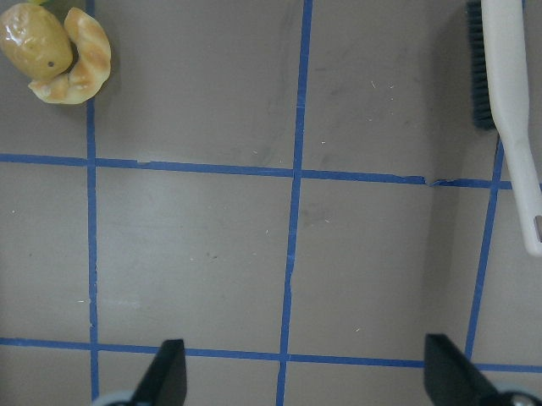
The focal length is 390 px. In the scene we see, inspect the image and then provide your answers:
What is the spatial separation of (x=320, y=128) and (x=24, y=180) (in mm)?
359

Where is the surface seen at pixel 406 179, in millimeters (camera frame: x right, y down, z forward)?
(160, -29, 468)

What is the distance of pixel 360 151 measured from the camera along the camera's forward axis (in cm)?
46.2

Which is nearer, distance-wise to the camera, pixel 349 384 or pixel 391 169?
pixel 391 169

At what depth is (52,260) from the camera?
0.487 meters

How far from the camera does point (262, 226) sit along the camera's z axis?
0.479 metres

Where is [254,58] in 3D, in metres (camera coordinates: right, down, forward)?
(-0.020, -0.165, 0.445)

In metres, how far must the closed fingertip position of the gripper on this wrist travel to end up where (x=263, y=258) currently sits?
0.326

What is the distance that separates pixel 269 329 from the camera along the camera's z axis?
50.2cm

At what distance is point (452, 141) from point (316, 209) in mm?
177

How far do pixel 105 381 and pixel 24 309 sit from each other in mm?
140

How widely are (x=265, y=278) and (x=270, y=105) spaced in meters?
0.211

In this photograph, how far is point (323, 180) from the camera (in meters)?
0.468

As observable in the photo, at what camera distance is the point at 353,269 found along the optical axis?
1.599ft

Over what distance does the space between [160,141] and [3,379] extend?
0.383 meters

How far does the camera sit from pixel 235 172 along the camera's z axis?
46.7 cm

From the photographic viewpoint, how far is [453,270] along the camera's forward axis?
0.487 m

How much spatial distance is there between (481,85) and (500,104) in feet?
0.189

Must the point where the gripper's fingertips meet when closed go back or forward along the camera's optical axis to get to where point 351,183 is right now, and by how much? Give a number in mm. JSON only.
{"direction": "forward", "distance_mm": 308}

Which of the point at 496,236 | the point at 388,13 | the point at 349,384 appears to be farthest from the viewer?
the point at 349,384

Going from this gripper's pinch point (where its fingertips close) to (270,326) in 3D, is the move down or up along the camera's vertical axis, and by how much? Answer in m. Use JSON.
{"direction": "down", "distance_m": 0.098}

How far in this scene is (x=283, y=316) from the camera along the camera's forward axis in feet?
1.636

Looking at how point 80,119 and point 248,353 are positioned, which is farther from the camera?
point 248,353

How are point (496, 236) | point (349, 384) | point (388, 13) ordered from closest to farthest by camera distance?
point (388, 13)
point (496, 236)
point (349, 384)

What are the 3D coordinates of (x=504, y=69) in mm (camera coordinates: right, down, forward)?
(234, -136, 394)

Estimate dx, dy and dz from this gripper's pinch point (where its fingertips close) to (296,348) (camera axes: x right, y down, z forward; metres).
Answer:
(0.020, 0.129, 0.346)
